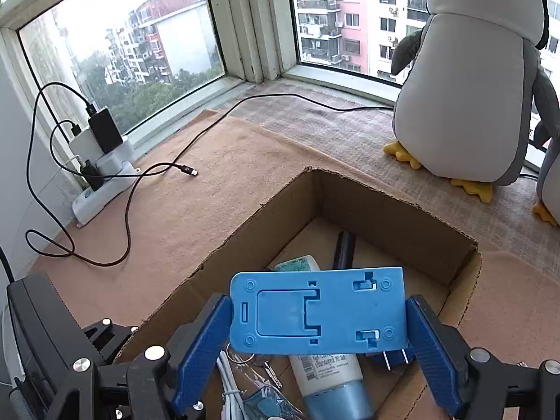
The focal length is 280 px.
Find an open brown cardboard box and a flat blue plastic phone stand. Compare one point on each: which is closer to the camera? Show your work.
Open brown cardboard box: at (387, 218), depth ≈ 23.0 cm
Flat blue plastic phone stand: at (320, 312), depth ≈ 10.7 cm
Compare the depths: 10.7 < 23.0
Answer: flat blue plastic phone stand
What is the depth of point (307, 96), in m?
0.471
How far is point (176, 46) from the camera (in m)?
0.404
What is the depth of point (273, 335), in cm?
10.5
